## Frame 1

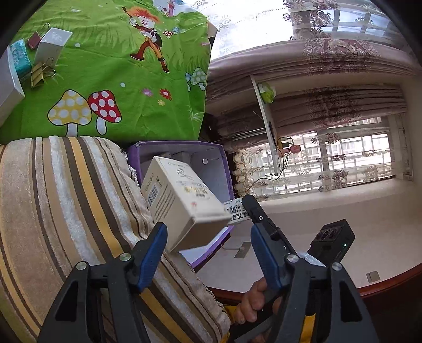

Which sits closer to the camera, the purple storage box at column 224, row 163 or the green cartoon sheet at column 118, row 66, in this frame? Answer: The closer one is the green cartoon sheet.
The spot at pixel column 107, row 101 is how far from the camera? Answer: Around 7.2 in.
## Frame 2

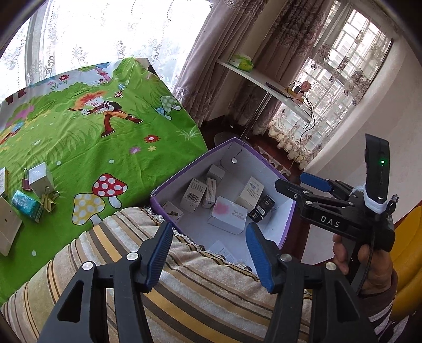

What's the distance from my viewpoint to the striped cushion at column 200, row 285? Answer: Its depth is about 4.8 in.
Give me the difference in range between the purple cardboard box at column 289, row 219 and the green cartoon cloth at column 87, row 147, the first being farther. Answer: Just about 3.1 in.
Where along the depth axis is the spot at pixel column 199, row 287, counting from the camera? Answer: The camera is 4.7 in from the spot at pixel column 199, row 287.
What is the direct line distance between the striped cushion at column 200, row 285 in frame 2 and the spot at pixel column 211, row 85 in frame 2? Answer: Around 46.5 in, point to point.
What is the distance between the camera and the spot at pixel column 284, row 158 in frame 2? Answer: The camera is 63.0 in from the spot at pixel column 284, row 158 in frame 2.
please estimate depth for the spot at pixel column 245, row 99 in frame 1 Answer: The camera is 53.3 in from the spot at pixel column 245, row 99 in frame 1.
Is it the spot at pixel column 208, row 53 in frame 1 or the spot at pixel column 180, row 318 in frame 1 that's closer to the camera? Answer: The spot at pixel column 180, row 318 in frame 1 is the nearer one.
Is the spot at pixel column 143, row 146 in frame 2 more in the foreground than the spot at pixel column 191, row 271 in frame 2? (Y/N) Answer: N
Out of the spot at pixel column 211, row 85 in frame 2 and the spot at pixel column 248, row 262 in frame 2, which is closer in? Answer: Should be the spot at pixel column 248, row 262 in frame 2.
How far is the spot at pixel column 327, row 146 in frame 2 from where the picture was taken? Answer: That's 48.3 in.
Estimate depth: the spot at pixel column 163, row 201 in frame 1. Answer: 6.2 in or so.
